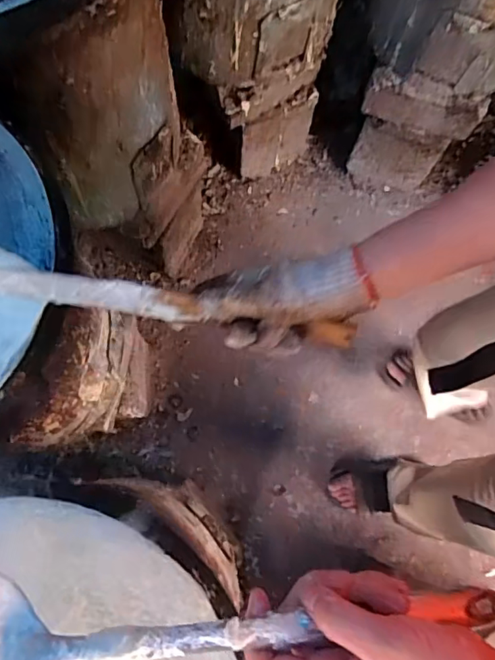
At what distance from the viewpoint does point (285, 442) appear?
1.262m

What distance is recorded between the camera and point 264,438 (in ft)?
4.123

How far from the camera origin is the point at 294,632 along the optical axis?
277mm

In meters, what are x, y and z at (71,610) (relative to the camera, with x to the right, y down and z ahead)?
(-0.146, 0.227, 0.394)

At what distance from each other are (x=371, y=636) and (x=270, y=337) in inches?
9.42

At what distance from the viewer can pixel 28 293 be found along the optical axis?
1.482 ft

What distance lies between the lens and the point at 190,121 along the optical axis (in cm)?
145.3

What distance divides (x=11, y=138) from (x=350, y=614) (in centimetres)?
49.0

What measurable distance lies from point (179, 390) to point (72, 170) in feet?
2.064

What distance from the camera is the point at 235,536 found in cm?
118.4

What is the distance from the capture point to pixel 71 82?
2.088 ft

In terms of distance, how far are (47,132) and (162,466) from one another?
805mm

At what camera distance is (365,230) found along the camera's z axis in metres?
1.436

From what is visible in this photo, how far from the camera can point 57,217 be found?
488mm

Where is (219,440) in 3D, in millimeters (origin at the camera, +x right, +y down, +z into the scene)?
(-85, 276, 1248)

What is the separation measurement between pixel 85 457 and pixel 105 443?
58mm

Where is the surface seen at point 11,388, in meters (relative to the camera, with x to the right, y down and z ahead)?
(-0.221, 0.056, 0.450)

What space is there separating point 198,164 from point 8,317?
28.65 inches
